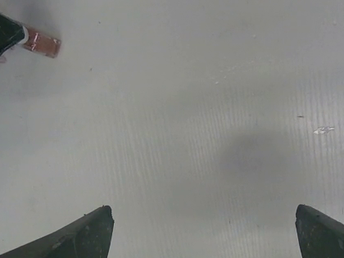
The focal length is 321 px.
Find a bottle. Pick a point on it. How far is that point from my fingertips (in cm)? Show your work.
Where the fingertips would meet: at (203, 212), depth ≈ 14.9 cm
Bottle: at (43, 45), depth ≈ 30.4 cm
Ahead = object depth − fingertip depth = 30.4 − 14.9 = 15.5 cm
Right of the fingertips ≈ -15.6 cm
Down from the fingertips ≈ -14.1 cm
Straight-line distance = √(ahead² + right² + down²) = √(15.5² + (-15.6)² + (-14.1)²) = 26.1 cm
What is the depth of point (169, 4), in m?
0.298
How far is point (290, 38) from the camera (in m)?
0.282
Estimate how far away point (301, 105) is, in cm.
28.9
